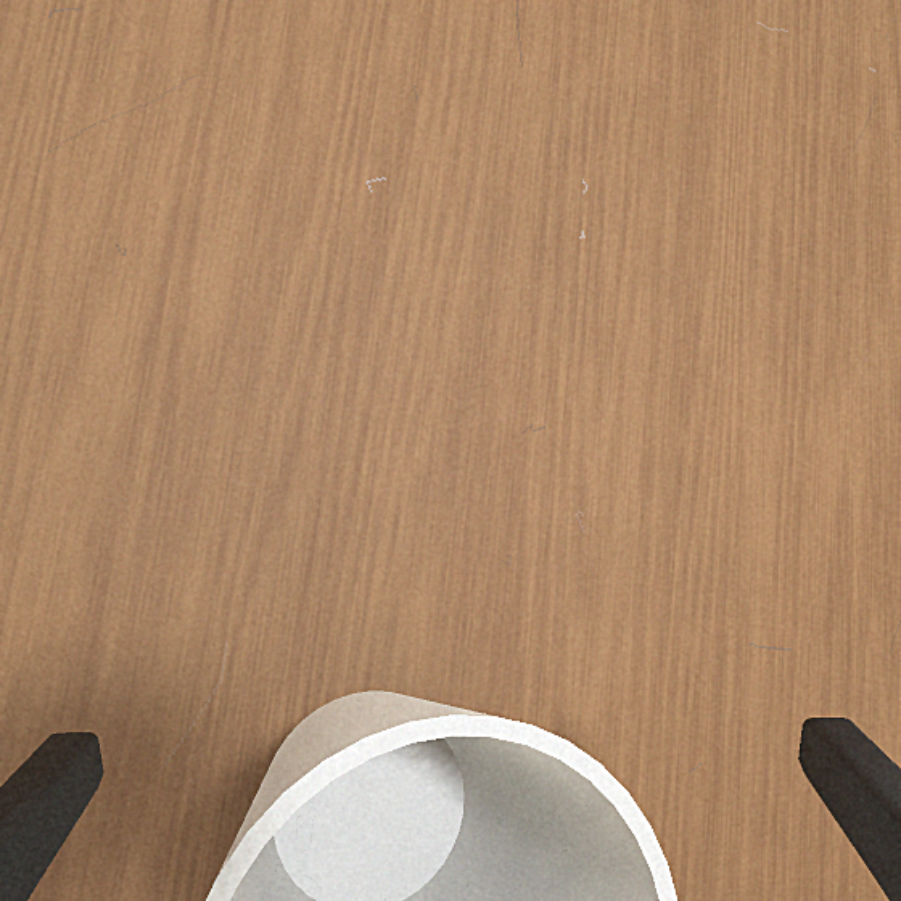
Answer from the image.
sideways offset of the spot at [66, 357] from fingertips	0.09 metres left.
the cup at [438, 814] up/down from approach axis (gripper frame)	0.06 metres down.
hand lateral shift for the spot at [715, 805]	0.08 metres right.
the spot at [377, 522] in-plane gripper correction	0.02 metres left, then 0.01 metres up.
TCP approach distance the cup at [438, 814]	0.05 metres.
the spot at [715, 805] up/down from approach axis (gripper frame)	0.07 metres down.
